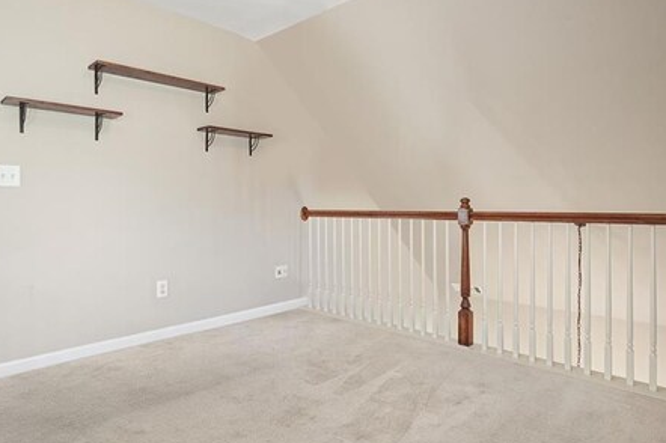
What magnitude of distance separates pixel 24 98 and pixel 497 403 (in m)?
3.07

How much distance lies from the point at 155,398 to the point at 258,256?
1.79m

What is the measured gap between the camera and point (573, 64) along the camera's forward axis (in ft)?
9.01

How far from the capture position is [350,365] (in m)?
2.84

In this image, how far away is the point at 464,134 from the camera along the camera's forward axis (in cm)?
360

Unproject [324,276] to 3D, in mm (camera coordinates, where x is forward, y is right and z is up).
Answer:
(4277, -84, -511)

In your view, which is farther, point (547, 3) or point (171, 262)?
point (171, 262)

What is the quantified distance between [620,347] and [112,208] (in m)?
4.78

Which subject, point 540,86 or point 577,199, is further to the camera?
point 577,199

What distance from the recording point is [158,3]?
10.5 ft

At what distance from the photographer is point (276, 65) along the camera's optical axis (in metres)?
4.09

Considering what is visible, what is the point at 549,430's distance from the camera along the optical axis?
6.66ft

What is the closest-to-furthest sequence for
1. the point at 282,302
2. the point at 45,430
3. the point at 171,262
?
the point at 45,430, the point at 171,262, the point at 282,302

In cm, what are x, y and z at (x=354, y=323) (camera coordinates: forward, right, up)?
(383, 18, -85)

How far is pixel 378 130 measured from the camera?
4.17 m

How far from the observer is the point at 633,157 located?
298cm

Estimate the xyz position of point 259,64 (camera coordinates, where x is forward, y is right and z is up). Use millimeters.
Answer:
(3985, -655, 1403)

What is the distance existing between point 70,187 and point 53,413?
136cm

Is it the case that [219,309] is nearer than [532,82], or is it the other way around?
[532,82]

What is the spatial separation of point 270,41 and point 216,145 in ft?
3.51

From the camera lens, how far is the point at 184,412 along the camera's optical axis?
2.19 m

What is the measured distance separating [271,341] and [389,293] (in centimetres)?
102

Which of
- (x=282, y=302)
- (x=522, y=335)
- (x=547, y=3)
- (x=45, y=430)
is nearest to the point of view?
(x=45, y=430)
